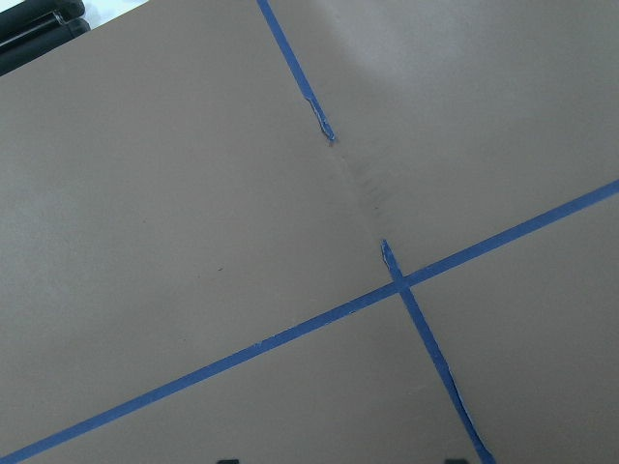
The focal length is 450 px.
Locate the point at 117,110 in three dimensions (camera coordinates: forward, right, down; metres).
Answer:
(0.470, -0.201, -0.130)

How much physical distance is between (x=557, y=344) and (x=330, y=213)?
0.701ft

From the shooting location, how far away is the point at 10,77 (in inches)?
19.79

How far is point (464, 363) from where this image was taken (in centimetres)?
36.3

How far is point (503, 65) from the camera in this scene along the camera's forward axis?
41.3cm

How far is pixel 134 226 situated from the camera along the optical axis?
1.436ft

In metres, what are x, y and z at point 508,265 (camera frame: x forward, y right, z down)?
(0.374, 0.165, 0.026)

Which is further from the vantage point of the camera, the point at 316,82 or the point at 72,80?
the point at 72,80

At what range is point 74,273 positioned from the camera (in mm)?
437

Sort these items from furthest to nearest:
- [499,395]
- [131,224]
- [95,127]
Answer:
[95,127] > [131,224] > [499,395]

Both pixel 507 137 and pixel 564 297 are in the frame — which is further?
pixel 507 137

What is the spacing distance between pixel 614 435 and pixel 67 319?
0.474 meters

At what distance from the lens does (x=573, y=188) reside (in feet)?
1.243

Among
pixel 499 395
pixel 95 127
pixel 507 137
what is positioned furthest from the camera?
pixel 95 127

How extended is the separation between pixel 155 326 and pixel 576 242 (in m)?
0.372

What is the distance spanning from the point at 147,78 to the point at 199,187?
0.456ft

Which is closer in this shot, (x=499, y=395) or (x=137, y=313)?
(x=499, y=395)

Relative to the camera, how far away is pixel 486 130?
0.402 metres

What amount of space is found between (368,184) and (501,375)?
19.4 cm

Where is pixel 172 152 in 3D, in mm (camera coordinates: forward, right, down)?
(449, -137, -82)

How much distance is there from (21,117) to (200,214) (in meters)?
0.244

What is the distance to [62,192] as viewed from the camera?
45.9 centimetres

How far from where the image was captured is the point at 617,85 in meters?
0.392
